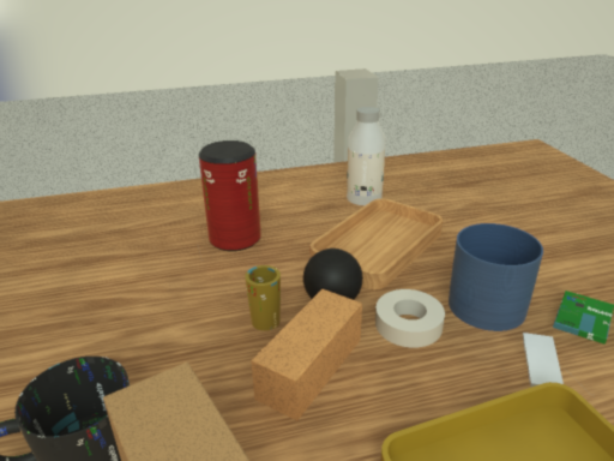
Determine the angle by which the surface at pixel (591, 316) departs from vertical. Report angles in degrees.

about 90°

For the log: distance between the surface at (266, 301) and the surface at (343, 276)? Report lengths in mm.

about 78 mm

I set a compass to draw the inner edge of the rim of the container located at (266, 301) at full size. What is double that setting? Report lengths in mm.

about 27 mm

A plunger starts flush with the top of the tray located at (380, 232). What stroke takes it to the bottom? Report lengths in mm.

about 17 mm

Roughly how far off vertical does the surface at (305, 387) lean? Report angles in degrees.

about 0°

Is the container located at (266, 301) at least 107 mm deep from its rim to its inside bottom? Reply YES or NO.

NO

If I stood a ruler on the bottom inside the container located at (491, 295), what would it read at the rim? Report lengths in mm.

about 71 mm

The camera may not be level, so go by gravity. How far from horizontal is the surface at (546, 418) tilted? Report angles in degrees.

about 0°

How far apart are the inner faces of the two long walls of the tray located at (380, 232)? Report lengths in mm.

about 93 mm

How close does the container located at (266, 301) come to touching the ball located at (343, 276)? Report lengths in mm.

about 28 mm

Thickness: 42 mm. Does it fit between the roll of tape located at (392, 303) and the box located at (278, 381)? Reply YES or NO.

NO

